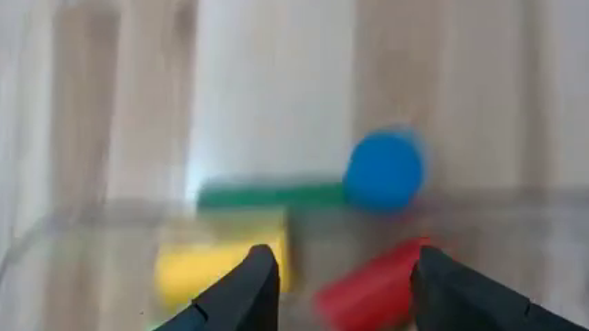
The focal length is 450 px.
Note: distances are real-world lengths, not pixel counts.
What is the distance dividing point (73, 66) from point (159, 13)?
0.06 meters

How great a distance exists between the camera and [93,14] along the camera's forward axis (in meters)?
0.25

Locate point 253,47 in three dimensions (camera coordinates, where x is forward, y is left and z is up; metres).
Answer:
(0.248, 0.022, 0.064)

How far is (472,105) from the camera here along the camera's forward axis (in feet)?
0.78

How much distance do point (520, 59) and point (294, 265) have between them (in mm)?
164

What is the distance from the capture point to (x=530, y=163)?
23.3 centimetres

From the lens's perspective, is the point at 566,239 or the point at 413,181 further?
the point at 566,239

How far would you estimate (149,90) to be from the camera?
247 mm

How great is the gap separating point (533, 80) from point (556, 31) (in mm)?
31

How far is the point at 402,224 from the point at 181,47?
0.501 ft

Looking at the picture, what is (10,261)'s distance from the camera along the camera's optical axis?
23.6 cm

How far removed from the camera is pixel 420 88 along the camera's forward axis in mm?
241

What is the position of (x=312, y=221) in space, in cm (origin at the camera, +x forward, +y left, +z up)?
(23.3, -0.9, -2.9)

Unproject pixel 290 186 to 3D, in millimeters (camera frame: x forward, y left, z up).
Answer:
(236, 2, -12)

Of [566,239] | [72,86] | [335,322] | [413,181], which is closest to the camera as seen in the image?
[413,181]

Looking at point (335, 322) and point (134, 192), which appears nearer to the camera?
point (335, 322)

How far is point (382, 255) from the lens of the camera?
23.0 centimetres

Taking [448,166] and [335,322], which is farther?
[448,166]

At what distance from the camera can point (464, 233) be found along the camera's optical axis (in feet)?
0.75

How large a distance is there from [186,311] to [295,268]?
6.42 inches

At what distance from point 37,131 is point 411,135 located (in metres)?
0.20

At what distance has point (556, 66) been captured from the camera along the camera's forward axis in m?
0.24

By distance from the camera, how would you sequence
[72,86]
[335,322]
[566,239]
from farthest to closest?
[72,86] > [566,239] > [335,322]
